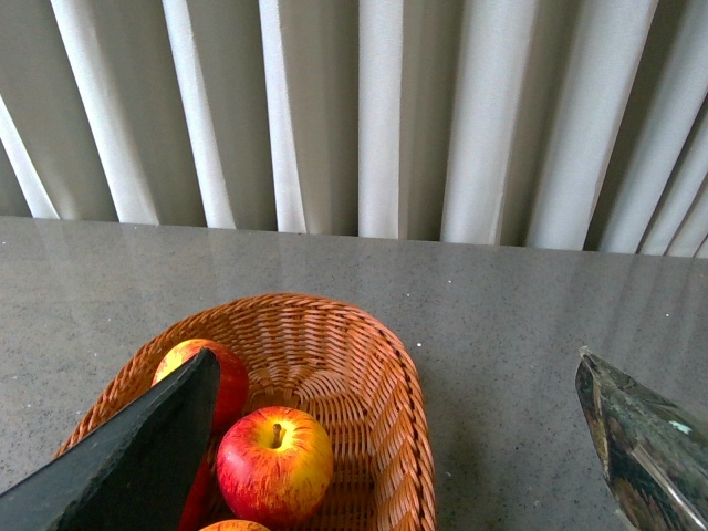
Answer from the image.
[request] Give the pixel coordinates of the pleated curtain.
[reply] x=376, y=110
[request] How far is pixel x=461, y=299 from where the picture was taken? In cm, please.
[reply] 54.9
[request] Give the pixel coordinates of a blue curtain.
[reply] no blue curtain in view
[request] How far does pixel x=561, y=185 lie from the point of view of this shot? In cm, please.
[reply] 61.7
